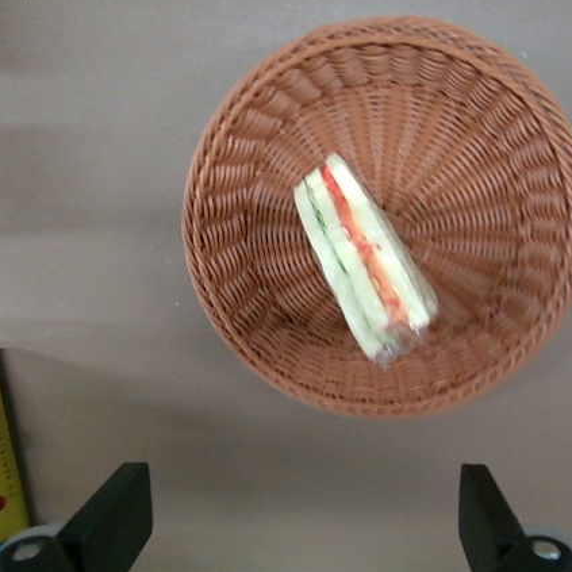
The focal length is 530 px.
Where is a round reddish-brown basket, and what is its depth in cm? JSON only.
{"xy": [455, 137], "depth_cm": 39.1}
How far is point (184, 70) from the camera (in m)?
0.396
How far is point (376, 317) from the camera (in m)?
0.327
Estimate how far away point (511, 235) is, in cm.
41.5
